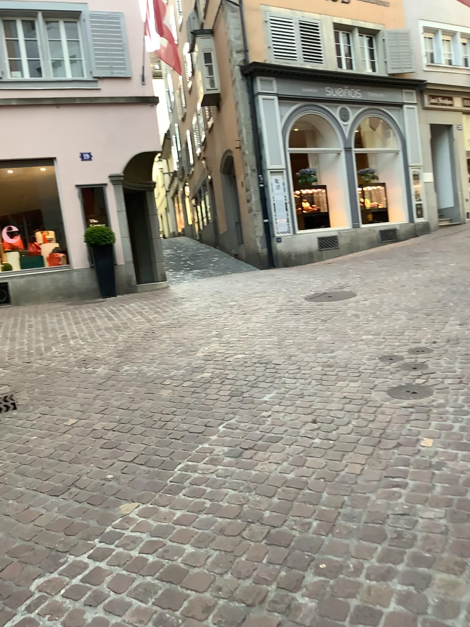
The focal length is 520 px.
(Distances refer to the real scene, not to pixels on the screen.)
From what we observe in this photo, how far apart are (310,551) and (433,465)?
0.83m

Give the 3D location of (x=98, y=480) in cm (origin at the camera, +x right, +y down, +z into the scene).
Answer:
(-73, 93, 280)

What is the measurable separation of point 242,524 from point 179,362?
2.66 m

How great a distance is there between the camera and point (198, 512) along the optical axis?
2389 mm

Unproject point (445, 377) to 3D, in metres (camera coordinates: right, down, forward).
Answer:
(1.49, 0.50, 3.67)

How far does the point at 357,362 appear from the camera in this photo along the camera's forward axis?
4.23 m

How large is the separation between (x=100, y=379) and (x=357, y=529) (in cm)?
300

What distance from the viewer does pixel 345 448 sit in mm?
2797

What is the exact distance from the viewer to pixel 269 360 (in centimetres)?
457

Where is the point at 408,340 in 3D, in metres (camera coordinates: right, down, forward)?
(1.56, 0.30, 4.66)

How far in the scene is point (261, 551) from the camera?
80.7 inches

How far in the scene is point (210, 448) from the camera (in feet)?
9.91

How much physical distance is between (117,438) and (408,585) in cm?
205

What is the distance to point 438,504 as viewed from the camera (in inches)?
85.5

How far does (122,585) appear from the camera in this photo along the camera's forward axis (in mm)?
1967

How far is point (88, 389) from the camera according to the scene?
436 centimetres

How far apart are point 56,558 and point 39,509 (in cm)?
46

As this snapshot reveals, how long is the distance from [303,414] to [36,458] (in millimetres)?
1667
